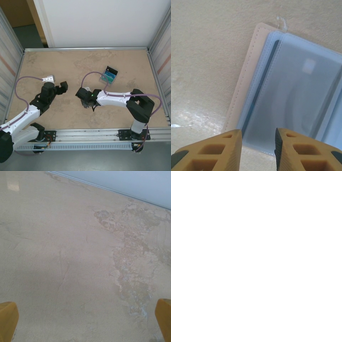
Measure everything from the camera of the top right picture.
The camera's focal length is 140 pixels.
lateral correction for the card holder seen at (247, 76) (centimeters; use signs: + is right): -1.1
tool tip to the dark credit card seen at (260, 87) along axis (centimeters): 3.9
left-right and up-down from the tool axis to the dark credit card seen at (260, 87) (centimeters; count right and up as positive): (+0.0, +1.6)
